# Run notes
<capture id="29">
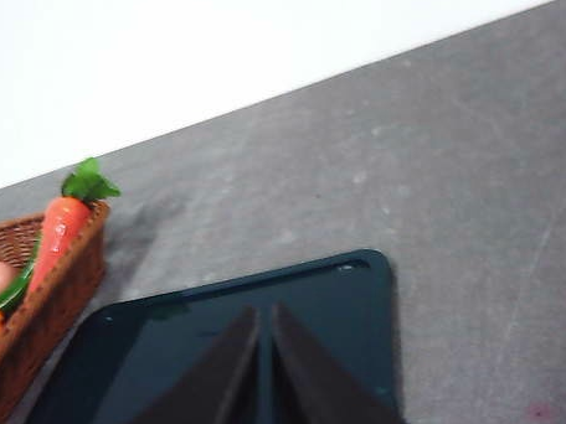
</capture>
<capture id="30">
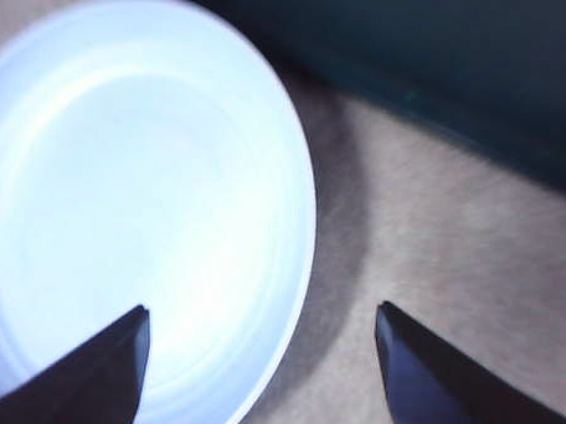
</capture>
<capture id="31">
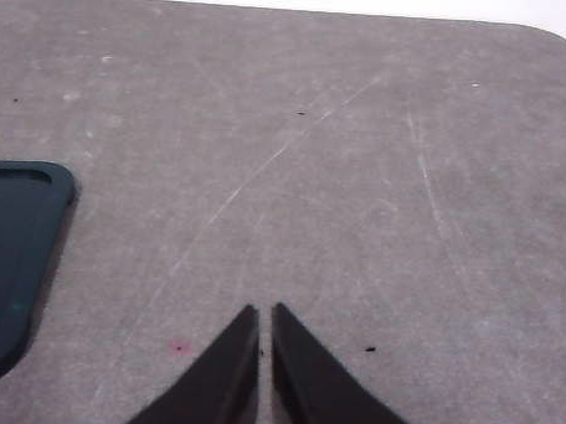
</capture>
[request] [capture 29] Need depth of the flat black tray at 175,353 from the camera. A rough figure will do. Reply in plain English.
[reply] The camera is 41 cm from the flat black tray at 175,353.
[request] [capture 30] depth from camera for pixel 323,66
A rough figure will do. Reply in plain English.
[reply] Approximately 22 cm.
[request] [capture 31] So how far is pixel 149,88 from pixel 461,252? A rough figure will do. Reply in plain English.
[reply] Around 28 cm.
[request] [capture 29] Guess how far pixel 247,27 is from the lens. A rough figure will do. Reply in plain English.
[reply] About 71 cm from the camera.
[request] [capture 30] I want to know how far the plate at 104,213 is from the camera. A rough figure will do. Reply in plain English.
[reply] The camera is 26 cm from the plate at 104,213.
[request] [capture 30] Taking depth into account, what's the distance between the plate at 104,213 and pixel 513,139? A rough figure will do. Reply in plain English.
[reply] About 18 cm.
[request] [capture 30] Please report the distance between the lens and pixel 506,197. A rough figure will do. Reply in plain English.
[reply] Around 20 cm.
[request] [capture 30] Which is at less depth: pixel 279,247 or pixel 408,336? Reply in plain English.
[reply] It looks like pixel 408,336 is nearer.
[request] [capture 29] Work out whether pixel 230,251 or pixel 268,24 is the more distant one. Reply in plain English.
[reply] Pixel 268,24 is the more distant one.
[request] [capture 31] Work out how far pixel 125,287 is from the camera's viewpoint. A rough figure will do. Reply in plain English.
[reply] Depth: 28 cm.
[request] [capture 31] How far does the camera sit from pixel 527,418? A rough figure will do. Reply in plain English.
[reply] 25 cm, roughly.
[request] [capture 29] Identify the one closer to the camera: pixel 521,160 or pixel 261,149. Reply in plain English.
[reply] That's pixel 521,160.
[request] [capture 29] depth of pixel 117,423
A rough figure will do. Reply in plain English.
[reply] 37 cm, roughly.
